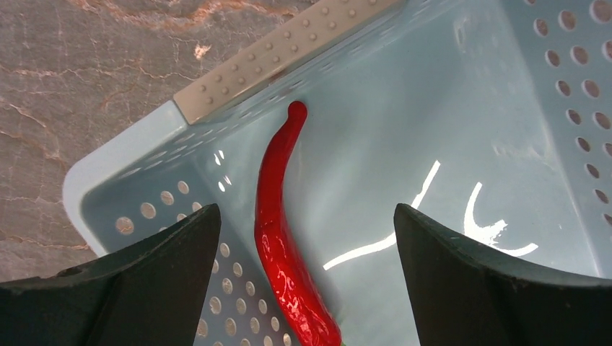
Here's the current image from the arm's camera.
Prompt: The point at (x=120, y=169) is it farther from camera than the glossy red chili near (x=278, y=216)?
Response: No

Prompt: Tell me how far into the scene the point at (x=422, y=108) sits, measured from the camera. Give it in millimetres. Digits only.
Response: 171

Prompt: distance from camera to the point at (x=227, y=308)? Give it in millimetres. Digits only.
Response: 168

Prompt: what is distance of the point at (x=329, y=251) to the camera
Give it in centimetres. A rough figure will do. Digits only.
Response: 20

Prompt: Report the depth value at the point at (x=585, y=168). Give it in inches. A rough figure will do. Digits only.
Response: 6

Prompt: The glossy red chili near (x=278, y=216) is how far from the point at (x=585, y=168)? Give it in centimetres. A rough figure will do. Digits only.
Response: 16

